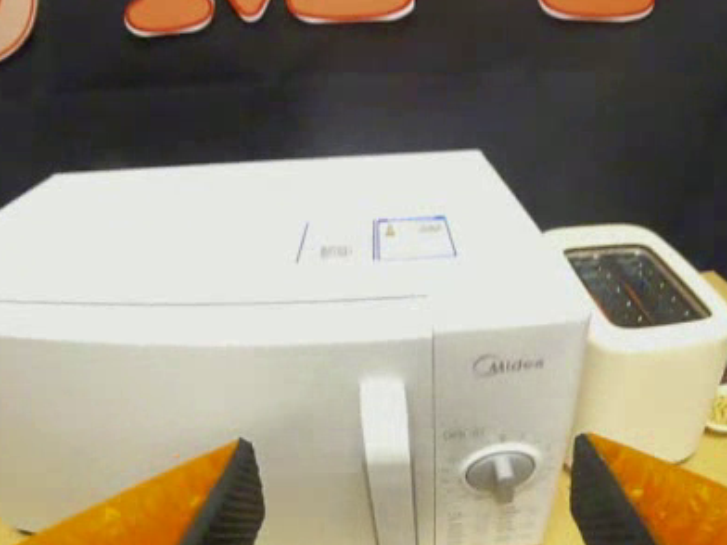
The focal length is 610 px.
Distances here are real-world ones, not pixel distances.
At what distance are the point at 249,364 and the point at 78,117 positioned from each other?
590 mm

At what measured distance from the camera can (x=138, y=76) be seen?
66.0 cm

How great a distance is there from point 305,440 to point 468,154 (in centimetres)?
29.7

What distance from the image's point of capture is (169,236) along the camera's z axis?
13.81 inches

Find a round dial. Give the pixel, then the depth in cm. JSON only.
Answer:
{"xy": [501, 469], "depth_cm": 29.9}

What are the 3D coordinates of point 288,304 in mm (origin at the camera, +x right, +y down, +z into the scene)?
(-34, 17, 277)

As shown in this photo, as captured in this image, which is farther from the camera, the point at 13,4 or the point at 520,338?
the point at 13,4

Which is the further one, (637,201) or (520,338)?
(637,201)

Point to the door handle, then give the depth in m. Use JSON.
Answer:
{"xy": [388, 469], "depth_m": 0.278}

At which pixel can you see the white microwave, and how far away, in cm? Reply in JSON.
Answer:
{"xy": [240, 343], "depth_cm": 25.8}

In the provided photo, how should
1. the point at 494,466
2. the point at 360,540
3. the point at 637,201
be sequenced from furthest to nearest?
the point at 637,201
the point at 360,540
the point at 494,466

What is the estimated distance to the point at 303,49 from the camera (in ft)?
2.108

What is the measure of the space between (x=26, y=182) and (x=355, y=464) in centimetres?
68.0

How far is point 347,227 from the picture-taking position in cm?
35.1

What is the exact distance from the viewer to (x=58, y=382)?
26.9 cm

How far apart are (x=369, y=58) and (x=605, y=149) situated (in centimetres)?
31.6

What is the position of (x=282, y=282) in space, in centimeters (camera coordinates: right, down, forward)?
(-3.9, 0.6, 28.9)

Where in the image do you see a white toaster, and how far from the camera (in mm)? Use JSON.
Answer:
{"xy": [644, 327], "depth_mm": 367}

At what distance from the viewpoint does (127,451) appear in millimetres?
294

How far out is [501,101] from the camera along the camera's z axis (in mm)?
668

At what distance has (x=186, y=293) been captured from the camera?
284mm
